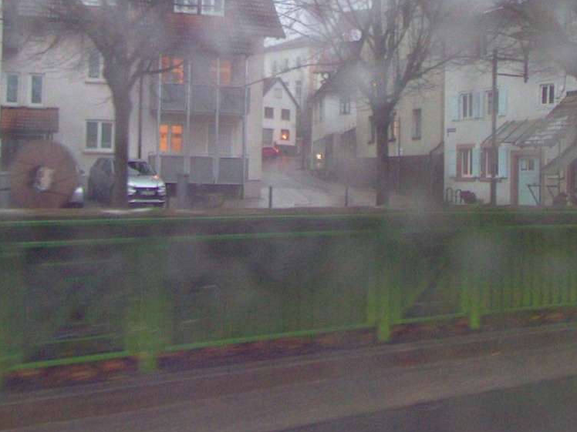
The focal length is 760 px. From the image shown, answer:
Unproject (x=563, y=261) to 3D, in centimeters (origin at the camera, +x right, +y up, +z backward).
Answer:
(256, -39, -739)

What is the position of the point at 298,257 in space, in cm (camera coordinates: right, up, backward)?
(7, -29, -574)

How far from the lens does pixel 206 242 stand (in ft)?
17.3

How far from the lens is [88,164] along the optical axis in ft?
90.7

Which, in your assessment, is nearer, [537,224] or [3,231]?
[3,231]

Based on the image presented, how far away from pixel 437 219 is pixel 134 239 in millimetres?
2750

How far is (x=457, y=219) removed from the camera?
6.66 m

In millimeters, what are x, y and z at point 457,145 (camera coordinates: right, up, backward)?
(6948, 2828, -31929)

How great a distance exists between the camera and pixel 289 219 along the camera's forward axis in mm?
5701

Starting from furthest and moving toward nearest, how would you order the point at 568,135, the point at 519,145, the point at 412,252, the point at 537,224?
the point at 519,145 → the point at 568,135 → the point at 537,224 → the point at 412,252

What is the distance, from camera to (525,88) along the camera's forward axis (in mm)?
28187

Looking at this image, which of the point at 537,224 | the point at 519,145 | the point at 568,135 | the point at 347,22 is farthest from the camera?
the point at 519,145

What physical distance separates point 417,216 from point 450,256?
477mm

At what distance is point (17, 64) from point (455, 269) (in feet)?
84.0

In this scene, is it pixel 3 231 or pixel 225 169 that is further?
pixel 225 169

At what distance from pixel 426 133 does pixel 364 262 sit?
3148 centimetres

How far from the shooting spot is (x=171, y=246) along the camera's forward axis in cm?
520

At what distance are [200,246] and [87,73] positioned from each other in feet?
84.9

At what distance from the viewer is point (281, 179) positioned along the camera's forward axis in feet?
19.5

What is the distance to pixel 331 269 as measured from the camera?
19.5ft

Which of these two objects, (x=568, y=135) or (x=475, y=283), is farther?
(x=568, y=135)

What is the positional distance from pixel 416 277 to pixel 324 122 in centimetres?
5135

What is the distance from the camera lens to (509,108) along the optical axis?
28.9 meters
